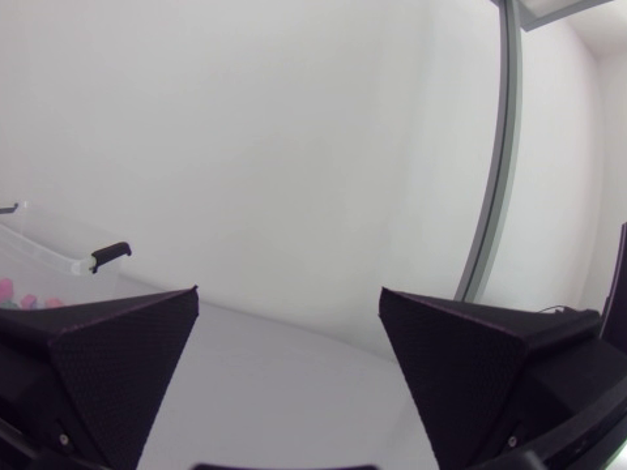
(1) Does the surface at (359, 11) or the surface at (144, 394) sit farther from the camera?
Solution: the surface at (359, 11)
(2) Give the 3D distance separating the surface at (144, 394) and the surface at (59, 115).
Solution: ~0.934 m
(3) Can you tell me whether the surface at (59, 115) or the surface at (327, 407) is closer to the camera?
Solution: the surface at (327, 407)
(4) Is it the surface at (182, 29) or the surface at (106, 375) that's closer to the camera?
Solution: the surface at (106, 375)
